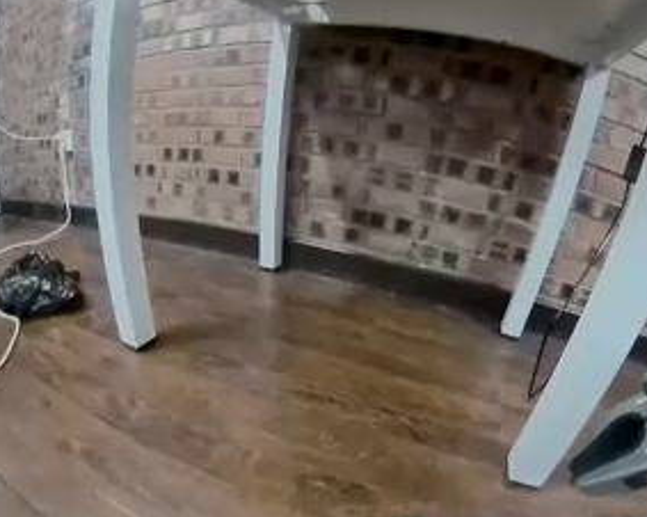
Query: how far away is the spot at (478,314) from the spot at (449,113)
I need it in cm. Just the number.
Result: 54.5
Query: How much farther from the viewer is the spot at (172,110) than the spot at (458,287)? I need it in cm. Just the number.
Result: 25.7
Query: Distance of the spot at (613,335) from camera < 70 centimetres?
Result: yes
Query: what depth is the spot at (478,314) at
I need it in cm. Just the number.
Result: 90.4
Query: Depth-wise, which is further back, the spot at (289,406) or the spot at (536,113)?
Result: spot at (536,113)
